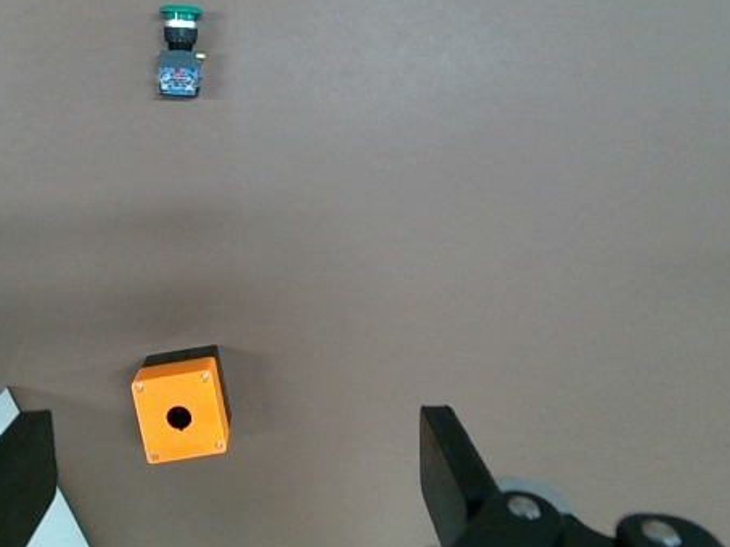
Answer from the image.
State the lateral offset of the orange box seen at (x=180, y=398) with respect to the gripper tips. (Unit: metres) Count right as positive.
-0.072

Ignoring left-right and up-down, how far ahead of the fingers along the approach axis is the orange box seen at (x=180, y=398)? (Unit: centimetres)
36.8

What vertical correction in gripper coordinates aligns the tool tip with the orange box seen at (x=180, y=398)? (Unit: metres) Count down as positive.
0.165

